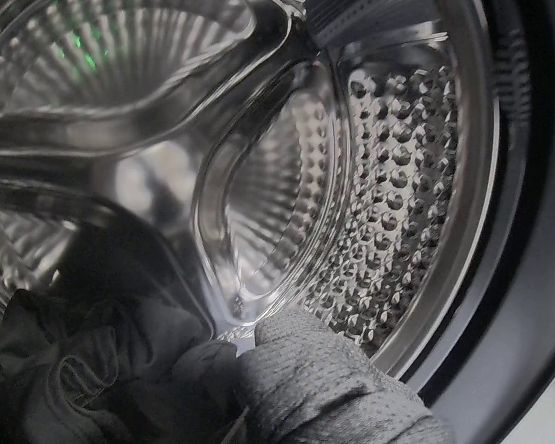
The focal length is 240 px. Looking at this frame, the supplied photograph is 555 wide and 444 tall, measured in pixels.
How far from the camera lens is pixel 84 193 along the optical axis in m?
0.183

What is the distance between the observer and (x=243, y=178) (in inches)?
10.31

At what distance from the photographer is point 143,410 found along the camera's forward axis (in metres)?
0.124

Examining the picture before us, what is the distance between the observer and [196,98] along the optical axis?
0.207 meters

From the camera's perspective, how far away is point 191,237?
237 millimetres

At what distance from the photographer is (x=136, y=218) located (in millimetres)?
209

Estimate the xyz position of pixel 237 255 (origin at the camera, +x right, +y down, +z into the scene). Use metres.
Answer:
(-0.049, 0.040, 0.289)

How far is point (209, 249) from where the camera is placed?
255 millimetres

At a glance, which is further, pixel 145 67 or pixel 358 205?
pixel 358 205

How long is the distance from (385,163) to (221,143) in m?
0.188

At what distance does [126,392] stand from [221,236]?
0.177 m

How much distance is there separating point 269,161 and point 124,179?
158 millimetres

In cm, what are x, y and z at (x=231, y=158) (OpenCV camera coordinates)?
(-4.6, -6.5, 24.0)

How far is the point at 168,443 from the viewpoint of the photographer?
0.104 m

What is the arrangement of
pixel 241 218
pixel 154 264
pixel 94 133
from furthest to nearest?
pixel 241 218 → pixel 154 264 → pixel 94 133

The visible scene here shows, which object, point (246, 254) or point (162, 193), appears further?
point (246, 254)

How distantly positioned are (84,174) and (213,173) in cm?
12.0
